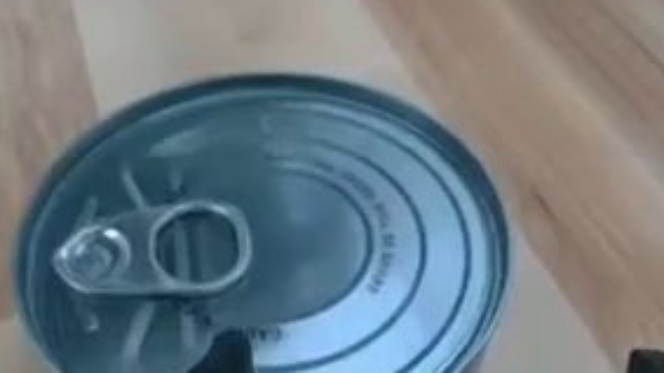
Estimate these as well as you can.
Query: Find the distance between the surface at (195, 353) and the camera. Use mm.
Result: The surface at (195, 353) sits about 121 millimeters away.
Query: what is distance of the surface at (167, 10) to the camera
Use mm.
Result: Maybe 245 millimeters.
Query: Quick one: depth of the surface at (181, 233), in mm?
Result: Somewhere near 135 millimeters.
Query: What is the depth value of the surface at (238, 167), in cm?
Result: About 14.6 centimeters from the camera.
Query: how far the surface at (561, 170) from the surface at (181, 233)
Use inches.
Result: About 4.2 inches apart.
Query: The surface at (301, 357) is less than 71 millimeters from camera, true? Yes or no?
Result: No.
